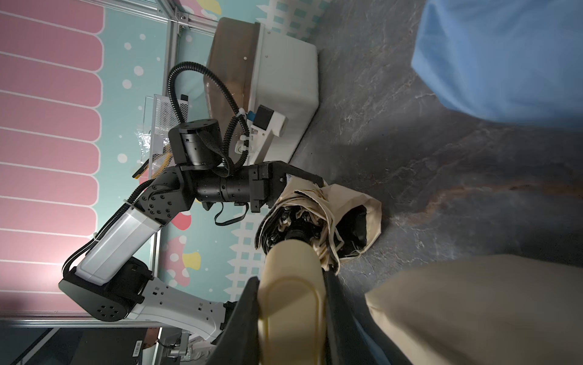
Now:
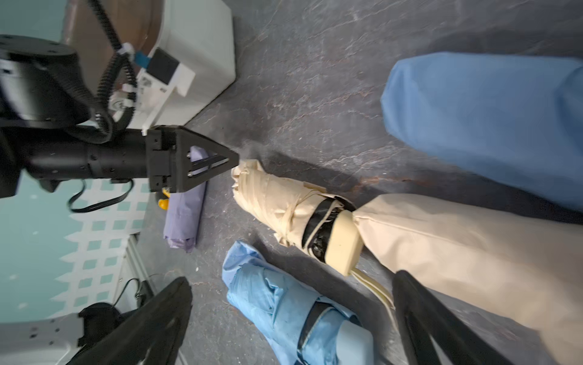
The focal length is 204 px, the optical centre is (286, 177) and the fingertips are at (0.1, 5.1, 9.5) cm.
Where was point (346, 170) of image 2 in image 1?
[416, 180]
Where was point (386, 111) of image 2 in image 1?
[431, 80]
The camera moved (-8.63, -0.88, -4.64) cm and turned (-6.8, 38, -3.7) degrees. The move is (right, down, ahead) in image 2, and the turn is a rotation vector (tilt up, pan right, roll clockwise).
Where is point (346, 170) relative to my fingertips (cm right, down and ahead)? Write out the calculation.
Match in image 1: (416, 180)
Lens distortion: small
With the camera's turn undone = (416, 180) rotated by (6.8, -38, 3.7) degrees = (267, 159)
Parallax in x = 267 - 346 = -79 px
Pixels from centre = 267 - 286 = -19 px
Depth = (focal length * move right - pixels from centre * move ahead) / parallax = (204 * (-8.63) - (-19) * (-4.64)) / (-79) = (-1760.52 - 88.16) / (-79) = -1848.68 / (-79) = 23.4 cm
Right of the camera = (x - centre x) * depth / focal length = (346 - 286) * 23.4 / 204 = 6.9 cm
Down from the camera = (y - centre y) * depth / focal length = (170 - 177) * 23.4 / 204 = -0.8 cm
From the fingertips = (right, down, depth) - fingertips = (6.9, -0.8, 23.4) - (0.1, 5.1, 9.5) = (6.8, -5.9, 13.9) cm
Between the fingers? no
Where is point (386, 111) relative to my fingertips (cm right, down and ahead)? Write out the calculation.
Match in image 1: (431, 80)
Lens distortion: small
With the camera's turn undone = (431, 80) rotated by (6.8, -38, 3.7) degrees = (285, 75)
Parallax in x = 285 - 386 = -101 px
Pixels from centre = 285 - 286 = -1 px
Depth = (focal length * move right - pixels from centre * move ahead) / parallax = (204 * (-8.63) - (-1) * (-4.64)) / (-101) = (-1760.52 - 4.64) / (-101) = -1765.16 / (-101) = 17.5 cm
Right of the camera ≈ 8.6 cm
Down from the camera ≈ -5.2 cm
From the fingertips = (right, down, depth) - fingertips = (8.6, -5.2, 17.5) - (0.1, 5.1, 9.5) = (8.5, -10.3, 8.0) cm
Between the fingers? no
